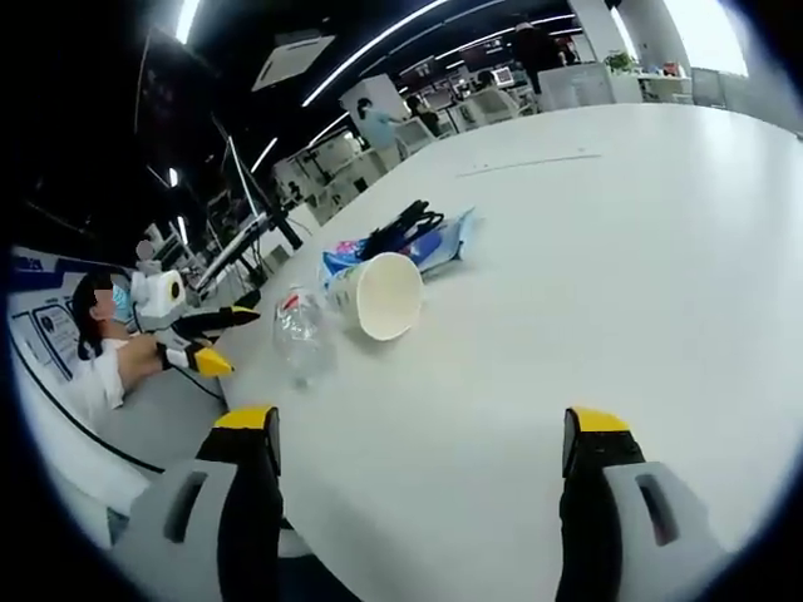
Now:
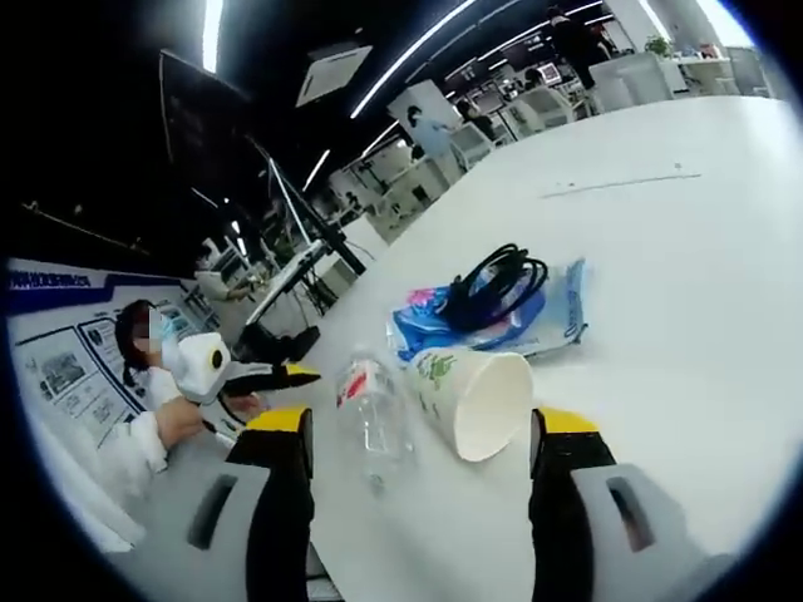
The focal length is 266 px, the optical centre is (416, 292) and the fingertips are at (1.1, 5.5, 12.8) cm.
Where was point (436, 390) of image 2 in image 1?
[346, 283]
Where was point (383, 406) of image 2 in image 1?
[309, 315]
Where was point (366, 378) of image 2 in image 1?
[298, 297]
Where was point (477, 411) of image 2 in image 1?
[375, 295]
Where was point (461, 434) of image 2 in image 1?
[363, 313]
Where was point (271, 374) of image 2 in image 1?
[219, 313]
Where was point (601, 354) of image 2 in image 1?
[477, 269]
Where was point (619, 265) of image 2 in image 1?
[505, 215]
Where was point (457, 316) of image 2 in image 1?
[371, 252]
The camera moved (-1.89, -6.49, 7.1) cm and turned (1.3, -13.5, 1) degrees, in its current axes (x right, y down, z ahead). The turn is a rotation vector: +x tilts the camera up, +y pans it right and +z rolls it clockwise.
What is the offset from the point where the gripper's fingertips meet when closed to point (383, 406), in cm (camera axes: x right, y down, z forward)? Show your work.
Match in image 1: (309, 315)
Lens distortion: too large to triangulate
Depth by eye ≈ 20.9 cm
Right of the camera ≈ -2.8 cm
Down from the camera ≈ 9.7 cm
From the fingertips = (right, down, depth) - fingertips = (-2.8, 9.7, 20.9) - (1.1, 5.5, 12.8) = (-3.9, 4.2, 8.1) cm
Between the fingers? no
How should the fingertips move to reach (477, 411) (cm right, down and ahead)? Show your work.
Match in image 1: (375, 295)
Lens distortion: too large to triangulate
Depth by eye ≈ 14.3 cm
Right of the camera ≈ 3.6 cm
Down from the camera ≈ 7.1 cm
From the fingertips = (right, down, depth) - fingertips = (3.6, 7.1, 14.3) - (1.1, 5.5, 12.8) = (2.5, 1.6, 1.5) cm
Between the fingers? no
